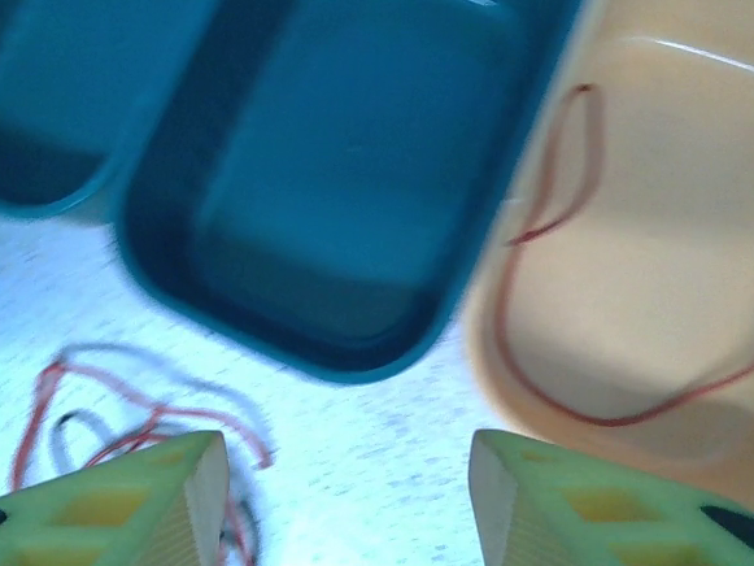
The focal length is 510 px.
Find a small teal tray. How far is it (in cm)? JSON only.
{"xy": [319, 178], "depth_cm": 28.7}
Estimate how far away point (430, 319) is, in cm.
22.3
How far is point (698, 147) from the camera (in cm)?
26.8
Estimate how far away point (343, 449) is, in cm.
26.6
